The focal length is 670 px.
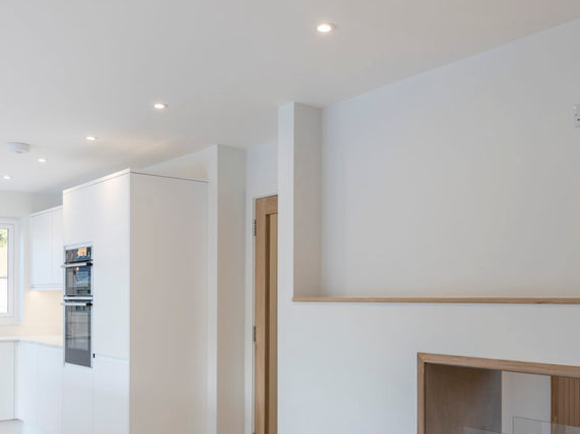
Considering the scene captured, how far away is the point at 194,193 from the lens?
16.8 ft

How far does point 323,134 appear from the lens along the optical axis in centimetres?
406

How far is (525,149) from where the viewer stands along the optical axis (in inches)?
117

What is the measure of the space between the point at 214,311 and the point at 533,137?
108 inches

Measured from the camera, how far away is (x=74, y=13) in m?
2.87

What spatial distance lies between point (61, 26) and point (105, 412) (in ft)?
9.75

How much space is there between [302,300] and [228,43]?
142 centimetres

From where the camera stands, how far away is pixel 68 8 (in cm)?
282

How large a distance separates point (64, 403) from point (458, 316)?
3.87 meters

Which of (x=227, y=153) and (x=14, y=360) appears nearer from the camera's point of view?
(x=227, y=153)

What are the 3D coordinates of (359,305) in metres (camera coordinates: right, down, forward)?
(0.36, 0.47, 3.39)

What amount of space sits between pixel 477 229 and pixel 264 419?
2.37 meters

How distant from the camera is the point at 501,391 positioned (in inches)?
116

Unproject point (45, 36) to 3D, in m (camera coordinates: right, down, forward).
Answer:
(-1.06, -0.77, 3.11)

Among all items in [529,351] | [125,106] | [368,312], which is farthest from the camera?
[125,106]

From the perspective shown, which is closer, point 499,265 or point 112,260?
point 499,265

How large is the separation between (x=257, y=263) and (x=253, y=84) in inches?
63.2

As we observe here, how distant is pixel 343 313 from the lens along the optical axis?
3.49 metres

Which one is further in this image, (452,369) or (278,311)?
(278,311)

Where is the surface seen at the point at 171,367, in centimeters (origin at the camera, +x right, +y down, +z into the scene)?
(-85, 111, 480)

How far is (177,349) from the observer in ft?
15.9

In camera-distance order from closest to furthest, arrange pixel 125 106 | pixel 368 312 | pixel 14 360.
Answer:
1. pixel 368 312
2. pixel 125 106
3. pixel 14 360

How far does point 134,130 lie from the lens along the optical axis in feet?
15.4
